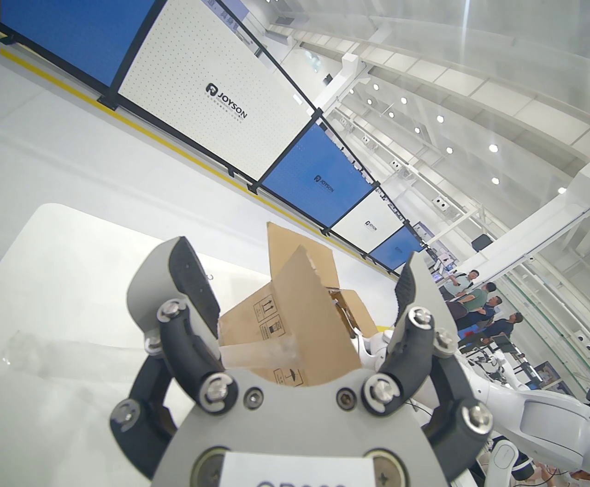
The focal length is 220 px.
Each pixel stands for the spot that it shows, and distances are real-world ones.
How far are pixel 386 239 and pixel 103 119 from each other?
436.9 centimetres

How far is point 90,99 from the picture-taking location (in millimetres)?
1538

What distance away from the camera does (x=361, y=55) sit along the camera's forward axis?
326.71 inches

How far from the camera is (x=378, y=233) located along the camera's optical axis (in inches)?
164.28

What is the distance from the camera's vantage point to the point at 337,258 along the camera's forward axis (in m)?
3.345

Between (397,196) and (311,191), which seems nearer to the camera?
(311,191)

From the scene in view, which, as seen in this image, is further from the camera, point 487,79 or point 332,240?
point 487,79

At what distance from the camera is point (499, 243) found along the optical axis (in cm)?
608.9

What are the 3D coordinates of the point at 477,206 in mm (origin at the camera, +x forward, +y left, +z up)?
(7880, -6559, 1401)

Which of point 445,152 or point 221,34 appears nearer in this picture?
point 221,34

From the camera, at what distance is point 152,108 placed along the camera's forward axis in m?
1.816

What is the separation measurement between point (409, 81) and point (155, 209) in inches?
405.69

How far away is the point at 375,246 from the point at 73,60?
15.259 feet

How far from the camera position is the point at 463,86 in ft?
22.238

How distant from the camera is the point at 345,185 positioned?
308.9 cm

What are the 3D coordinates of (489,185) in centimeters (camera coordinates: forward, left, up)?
(796.9, -714.3, 223.7)

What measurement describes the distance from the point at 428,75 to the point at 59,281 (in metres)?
10.416
